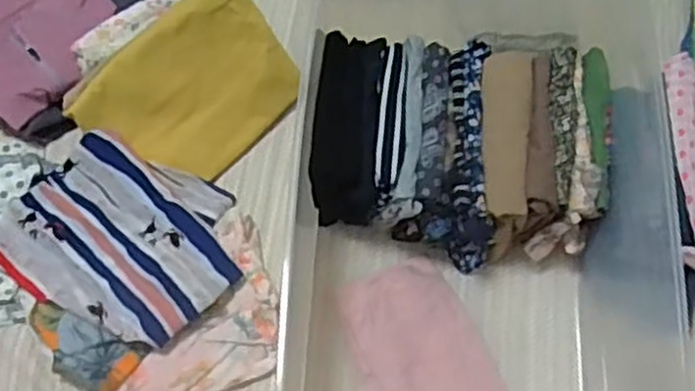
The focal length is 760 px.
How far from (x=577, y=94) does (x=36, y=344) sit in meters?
0.676

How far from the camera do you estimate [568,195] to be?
2.781ft

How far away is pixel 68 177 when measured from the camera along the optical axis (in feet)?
2.916

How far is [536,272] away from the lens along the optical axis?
3.014ft

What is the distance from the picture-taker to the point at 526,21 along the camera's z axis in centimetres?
104.2

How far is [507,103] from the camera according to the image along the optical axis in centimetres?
86.2

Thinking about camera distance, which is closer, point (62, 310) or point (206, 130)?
point (62, 310)

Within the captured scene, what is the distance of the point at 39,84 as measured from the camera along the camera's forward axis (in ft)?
2.986

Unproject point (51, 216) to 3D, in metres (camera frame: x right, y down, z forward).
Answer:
(-0.342, 0.024, 0.879)

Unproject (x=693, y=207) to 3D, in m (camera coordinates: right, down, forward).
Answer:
(0.365, 0.012, 0.808)

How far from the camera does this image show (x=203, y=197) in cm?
91.5

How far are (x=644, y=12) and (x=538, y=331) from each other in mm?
382

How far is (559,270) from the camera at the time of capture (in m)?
0.915

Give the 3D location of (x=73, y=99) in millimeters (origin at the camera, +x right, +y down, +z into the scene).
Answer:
(-320, -112, 887)

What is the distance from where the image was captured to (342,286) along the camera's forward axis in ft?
2.930

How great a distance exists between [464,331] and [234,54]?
43.3 centimetres

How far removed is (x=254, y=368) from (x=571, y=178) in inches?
16.35

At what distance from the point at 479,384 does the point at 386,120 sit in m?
0.316

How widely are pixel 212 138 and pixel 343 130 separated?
0.189 m

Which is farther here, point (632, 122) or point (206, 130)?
point (206, 130)

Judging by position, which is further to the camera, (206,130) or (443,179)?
(206,130)
